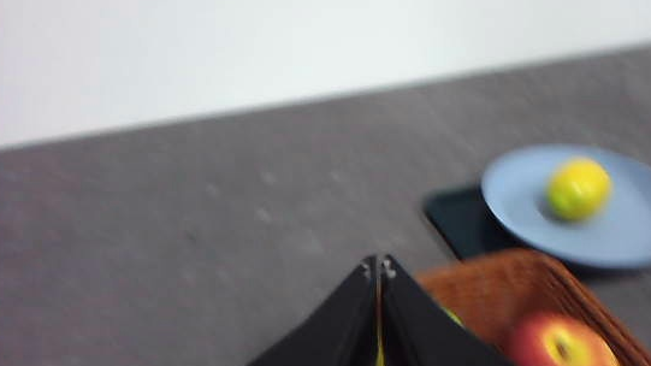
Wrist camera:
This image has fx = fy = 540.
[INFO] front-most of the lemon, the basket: The basket
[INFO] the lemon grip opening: 65 mm
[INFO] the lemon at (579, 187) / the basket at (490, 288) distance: 172 mm
